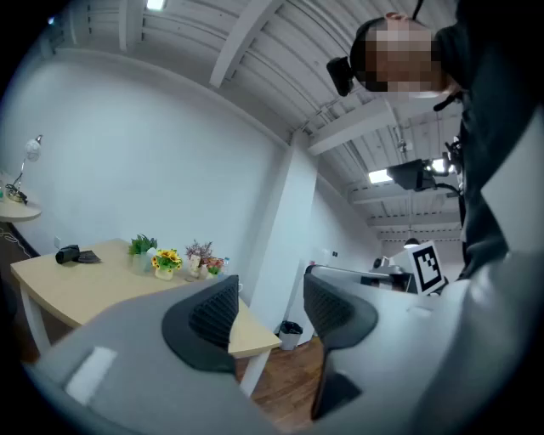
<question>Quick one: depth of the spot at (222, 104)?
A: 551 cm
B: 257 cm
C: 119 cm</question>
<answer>C: 119 cm</answer>
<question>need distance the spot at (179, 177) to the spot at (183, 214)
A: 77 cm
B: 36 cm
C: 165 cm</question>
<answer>B: 36 cm</answer>
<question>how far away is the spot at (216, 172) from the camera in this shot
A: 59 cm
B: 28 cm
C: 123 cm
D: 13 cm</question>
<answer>C: 123 cm</answer>
